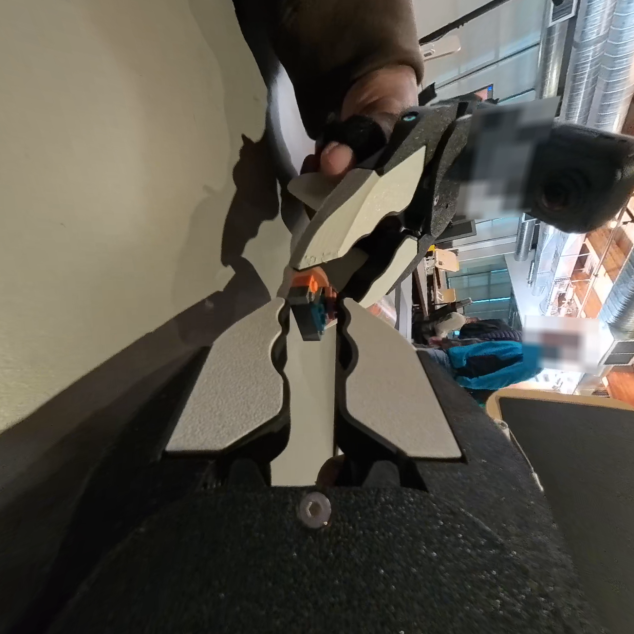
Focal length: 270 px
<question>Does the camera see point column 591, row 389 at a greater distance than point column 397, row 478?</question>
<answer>Yes</answer>
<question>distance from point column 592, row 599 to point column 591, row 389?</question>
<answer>5551 mm</answer>
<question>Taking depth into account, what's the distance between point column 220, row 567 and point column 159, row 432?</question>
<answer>35 mm</answer>
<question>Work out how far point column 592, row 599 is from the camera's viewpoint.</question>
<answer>330 mm</answer>
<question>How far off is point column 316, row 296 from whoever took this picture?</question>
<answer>132 mm</answer>
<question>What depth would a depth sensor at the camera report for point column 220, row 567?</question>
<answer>43 mm</answer>
